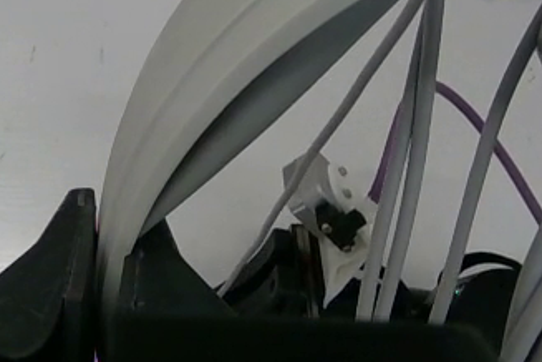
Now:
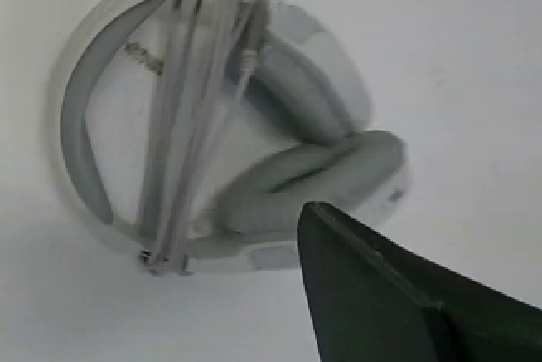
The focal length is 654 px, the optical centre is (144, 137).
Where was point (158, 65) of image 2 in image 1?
hidden
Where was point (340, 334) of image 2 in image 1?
on the gripper
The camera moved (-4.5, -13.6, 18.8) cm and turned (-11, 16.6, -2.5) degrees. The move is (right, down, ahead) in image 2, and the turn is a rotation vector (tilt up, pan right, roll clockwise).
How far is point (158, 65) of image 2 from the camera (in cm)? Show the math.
Match in image 1: hidden, so can't triangulate
Depth by eye ≈ 44.1 cm
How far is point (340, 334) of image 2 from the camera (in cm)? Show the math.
Match in image 1: it moves with the camera, so can't triangulate
Depth by eye ≈ 11.7 cm
